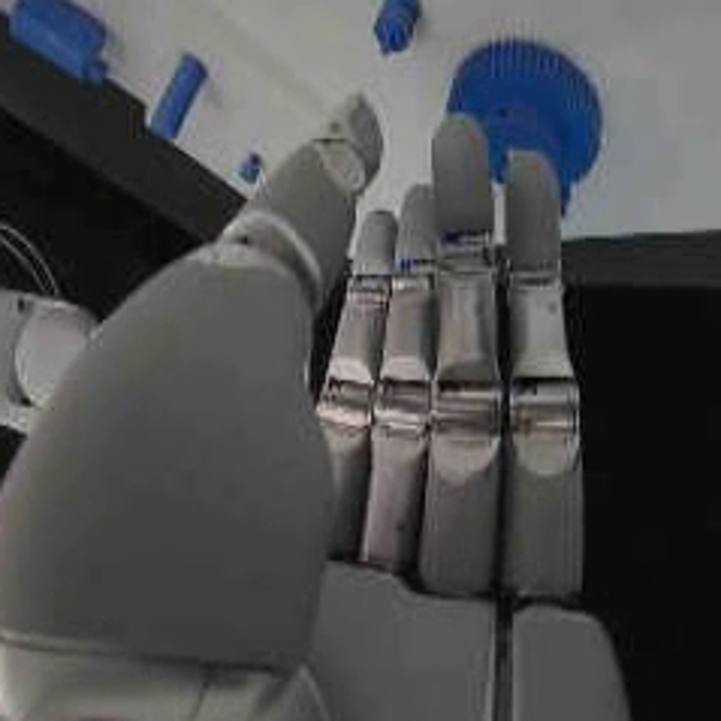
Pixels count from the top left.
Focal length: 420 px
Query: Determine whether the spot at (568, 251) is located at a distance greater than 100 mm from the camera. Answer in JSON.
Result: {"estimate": true}
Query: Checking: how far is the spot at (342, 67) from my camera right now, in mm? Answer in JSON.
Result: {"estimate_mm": 173}
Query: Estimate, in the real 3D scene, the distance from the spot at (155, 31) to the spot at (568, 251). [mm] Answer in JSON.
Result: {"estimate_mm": 275}
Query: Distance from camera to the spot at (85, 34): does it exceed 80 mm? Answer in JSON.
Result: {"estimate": true}
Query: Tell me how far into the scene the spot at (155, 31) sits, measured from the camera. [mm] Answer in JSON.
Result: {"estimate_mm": 188}
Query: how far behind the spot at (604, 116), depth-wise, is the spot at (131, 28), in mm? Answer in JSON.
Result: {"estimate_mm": 55}
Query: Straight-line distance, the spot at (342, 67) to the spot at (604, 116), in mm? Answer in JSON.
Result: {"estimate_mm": 116}
